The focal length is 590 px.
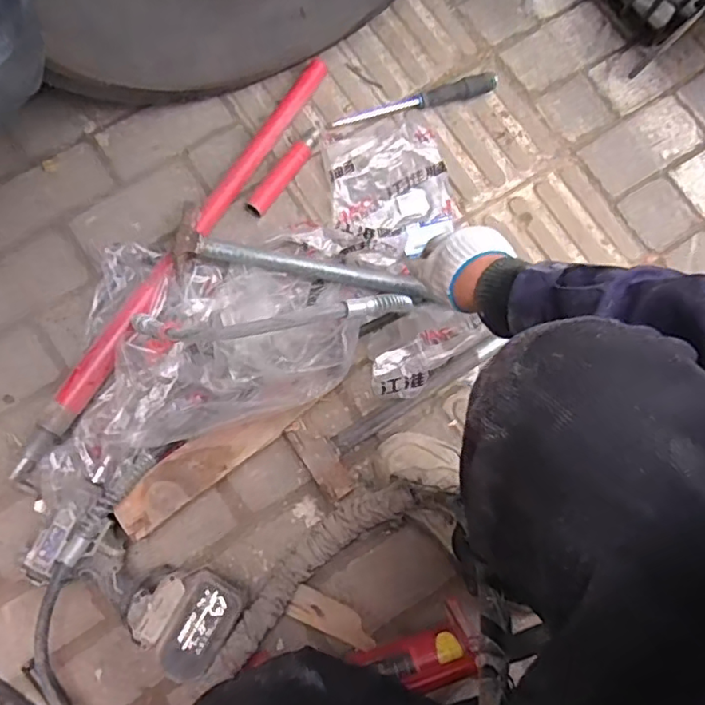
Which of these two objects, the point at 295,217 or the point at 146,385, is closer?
the point at 146,385

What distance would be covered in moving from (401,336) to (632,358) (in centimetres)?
52.4

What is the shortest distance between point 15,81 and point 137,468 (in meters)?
0.45

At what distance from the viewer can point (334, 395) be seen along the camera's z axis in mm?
795

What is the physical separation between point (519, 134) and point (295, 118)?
336mm

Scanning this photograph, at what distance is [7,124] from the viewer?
84.3 cm

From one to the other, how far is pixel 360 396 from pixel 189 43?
1.608 ft

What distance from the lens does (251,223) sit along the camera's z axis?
82.4cm

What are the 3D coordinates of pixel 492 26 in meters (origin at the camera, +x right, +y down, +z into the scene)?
(0.220, -0.514, 0.962)

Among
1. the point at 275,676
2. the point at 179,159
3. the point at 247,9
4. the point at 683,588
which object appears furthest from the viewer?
the point at 179,159

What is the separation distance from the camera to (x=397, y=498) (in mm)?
684

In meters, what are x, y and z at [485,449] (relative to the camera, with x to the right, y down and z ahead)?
(0.072, 0.053, 0.322)

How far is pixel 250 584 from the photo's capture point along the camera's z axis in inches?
28.55

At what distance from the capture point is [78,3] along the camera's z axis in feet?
1.91

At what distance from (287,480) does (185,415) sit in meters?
0.16

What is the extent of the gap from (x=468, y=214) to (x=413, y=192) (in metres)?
0.09

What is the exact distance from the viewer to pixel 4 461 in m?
0.75

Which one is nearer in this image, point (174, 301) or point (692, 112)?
point (174, 301)

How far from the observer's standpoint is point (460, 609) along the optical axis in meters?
0.69

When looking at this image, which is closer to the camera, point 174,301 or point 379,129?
point 174,301

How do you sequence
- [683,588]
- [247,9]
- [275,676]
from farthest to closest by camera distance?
[247,9]
[275,676]
[683,588]

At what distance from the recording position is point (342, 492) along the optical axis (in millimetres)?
732

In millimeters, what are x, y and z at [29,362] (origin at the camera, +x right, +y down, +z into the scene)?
(-433, 13, 773)
